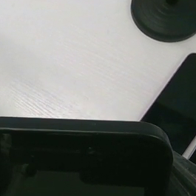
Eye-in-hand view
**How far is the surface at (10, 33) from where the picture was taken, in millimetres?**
481 mm.

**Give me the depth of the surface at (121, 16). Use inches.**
19.3 in.

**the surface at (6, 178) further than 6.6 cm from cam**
Yes.

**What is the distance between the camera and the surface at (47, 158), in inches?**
4.1 in.

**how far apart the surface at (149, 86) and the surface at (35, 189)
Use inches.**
14.3 in.

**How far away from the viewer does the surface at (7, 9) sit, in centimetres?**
49.3 cm.

